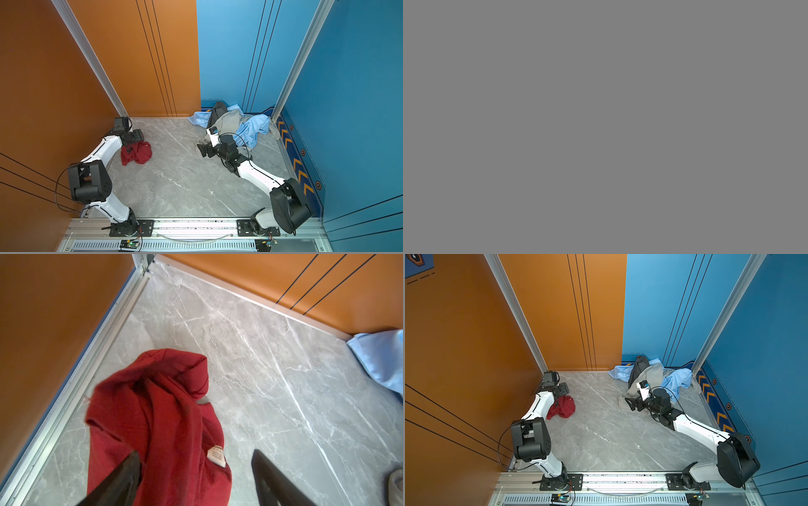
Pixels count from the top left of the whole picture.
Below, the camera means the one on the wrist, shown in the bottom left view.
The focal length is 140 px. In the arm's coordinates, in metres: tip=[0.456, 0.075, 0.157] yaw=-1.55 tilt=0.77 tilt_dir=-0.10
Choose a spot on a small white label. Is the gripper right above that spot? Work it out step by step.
Small white label: at (215, 456)
Where the gripper would land: (190, 448)
Gap right in the image ≈ 0.034 m
Gap up in the image ≈ -0.014 m
Image right, in the arm's axes = (cos(yaw), sin(yaw)) = (cos(-1.55), sin(-1.55)) = (0.021, -1.000)
Image up, in the arm's axes = (-sin(yaw), cos(yaw)) = (1.000, 0.021)
Move = gap right × image right + gap up × image up = 0.034 × (0.021, -1.000) + (-0.014) × (1.000, 0.021) = (-0.013, -0.034) m
Target = tip + move = (0.456, 0.075) + (-0.013, -0.034) = (0.443, 0.041) m
Distance to move = √((-0.013)² + (-0.034)²) = 0.036 m
Lined up (within 0.02 m)? 0.036 ≥ 0.02, so no
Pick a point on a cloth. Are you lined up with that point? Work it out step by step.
Cloth: at (156, 406)
Where the gripper would land: (190, 448)
Gap right in the image ≈ -0.035 m
Gap up in the image ≈ 0.038 m
Image right, in the arm's axes = (cos(yaw), sin(yaw)) = (cos(-1.55), sin(-1.55)) = (0.021, -1.000)
Image up, in the arm's axes = (-sin(yaw), cos(yaw)) = (1.000, 0.021)
Move = gap right × image right + gap up × image up = -0.035 × (0.021, -1.000) + 0.038 × (1.000, 0.021) = (0.037, 0.036) m
Target = tip + move = (0.456, 0.075) + (0.037, 0.036) = (0.493, 0.111) m
Distance to move = √(0.037² + 0.036²) = 0.052 m
Lined up (within 0.02 m)? 0.052 ≥ 0.02, so no
